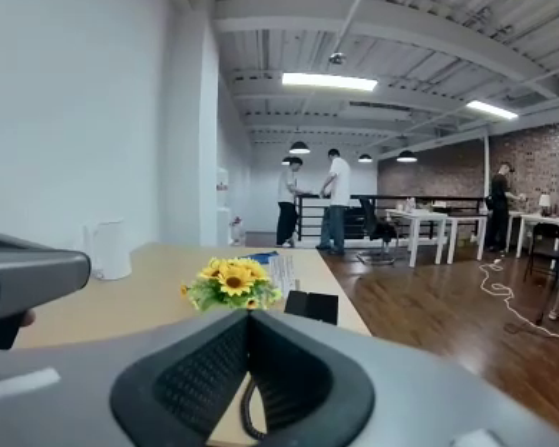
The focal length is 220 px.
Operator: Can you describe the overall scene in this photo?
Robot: A large open room with a white beamed ceiling, a dark wooden floor and a brick wall is seen past a gripper in the foreground. Yellow flowers sit on a light wooden table, along with some papers and a black object. In the background, people stand near a railing and white tables.
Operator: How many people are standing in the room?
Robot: Three people
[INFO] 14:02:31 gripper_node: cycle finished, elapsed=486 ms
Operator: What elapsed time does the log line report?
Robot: 486 ms
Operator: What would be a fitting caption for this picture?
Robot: Sunflowers on a table in an open workspace
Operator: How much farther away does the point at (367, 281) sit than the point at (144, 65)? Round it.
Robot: Approx. 157cm.
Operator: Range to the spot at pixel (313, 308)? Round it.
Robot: Approx. 47cm.
